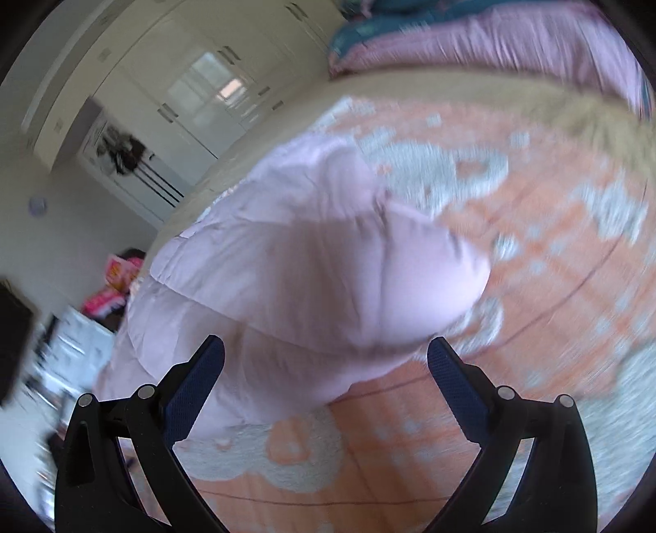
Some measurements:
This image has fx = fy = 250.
the depth at the spot at column 515, row 252? Use centimetres.
13.0
If you measured from the camera, would the spot at column 312, row 224 or the spot at column 290, row 104 be closer?
spot at column 312, row 224
How far back from the lens is the spot at column 137, row 136? Use centimetres.
172.3
